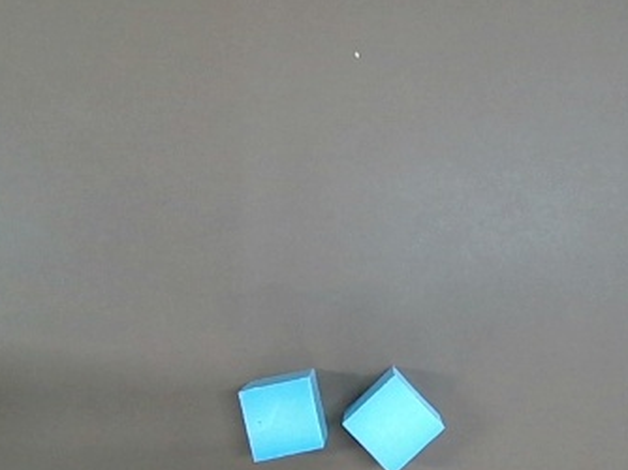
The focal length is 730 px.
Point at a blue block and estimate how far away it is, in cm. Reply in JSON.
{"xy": [392, 420], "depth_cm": 60.3}
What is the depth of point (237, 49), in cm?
64.1
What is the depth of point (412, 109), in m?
0.64
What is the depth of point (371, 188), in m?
0.65
